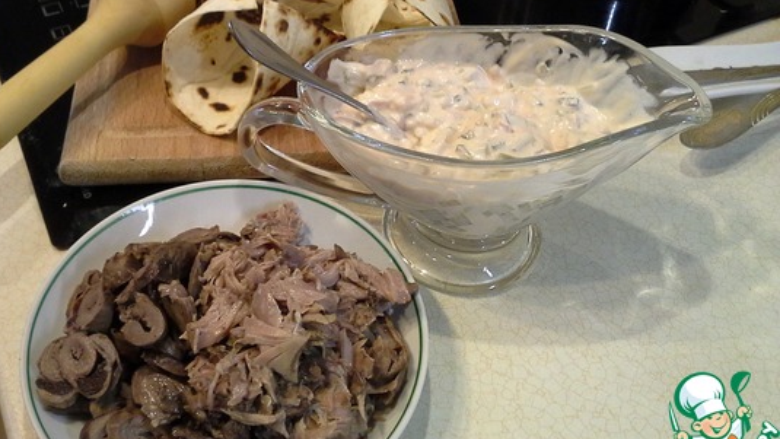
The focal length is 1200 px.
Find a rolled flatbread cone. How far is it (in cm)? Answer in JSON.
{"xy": [222, 59], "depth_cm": 68.9}
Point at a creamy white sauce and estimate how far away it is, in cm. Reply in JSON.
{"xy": [477, 108], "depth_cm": 57.8}
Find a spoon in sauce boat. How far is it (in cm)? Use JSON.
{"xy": [298, 69], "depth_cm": 56.9}
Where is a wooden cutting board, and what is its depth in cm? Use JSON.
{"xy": [134, 80], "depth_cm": 69.4}
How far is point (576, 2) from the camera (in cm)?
78.2
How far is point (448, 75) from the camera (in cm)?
59.1
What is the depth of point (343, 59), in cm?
59.2
